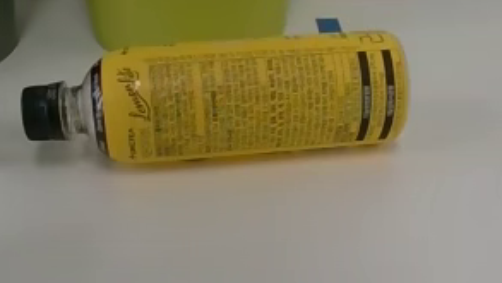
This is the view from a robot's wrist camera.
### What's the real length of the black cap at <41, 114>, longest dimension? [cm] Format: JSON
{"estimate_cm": 2.8}

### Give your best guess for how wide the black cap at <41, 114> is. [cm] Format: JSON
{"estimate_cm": 2.0}

